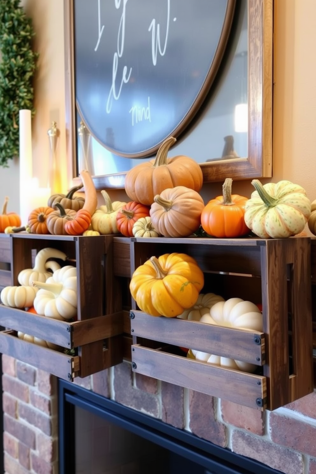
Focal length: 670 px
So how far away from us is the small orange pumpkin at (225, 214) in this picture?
Roughly 1.5 meters
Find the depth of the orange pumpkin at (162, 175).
Roughly 1.6 meters
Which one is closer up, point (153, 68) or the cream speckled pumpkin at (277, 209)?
The cream speckled pumpkin at (277, 209)
